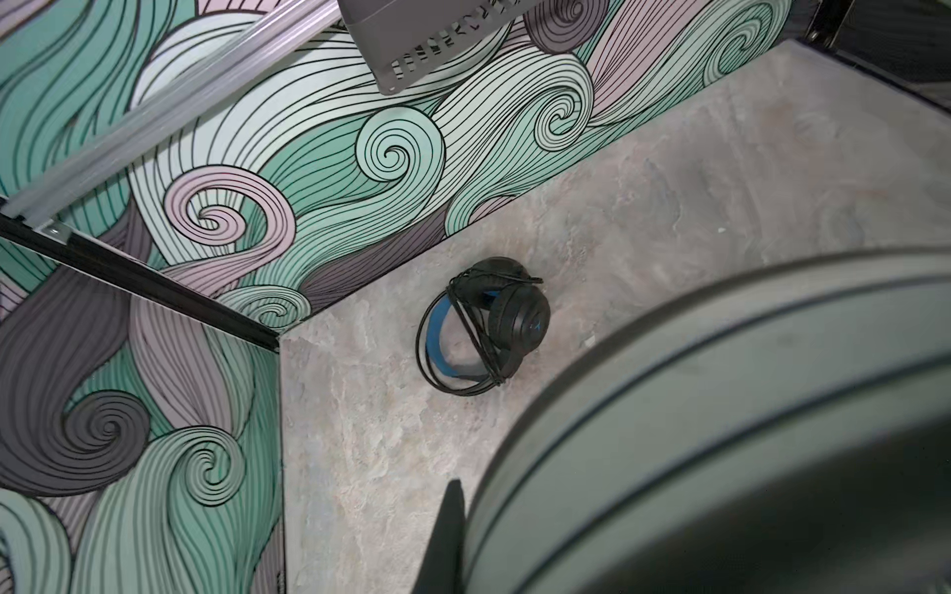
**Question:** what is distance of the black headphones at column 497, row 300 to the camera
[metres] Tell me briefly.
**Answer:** Estimated at 0.462 meters.

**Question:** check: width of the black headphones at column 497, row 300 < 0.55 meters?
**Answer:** Yes

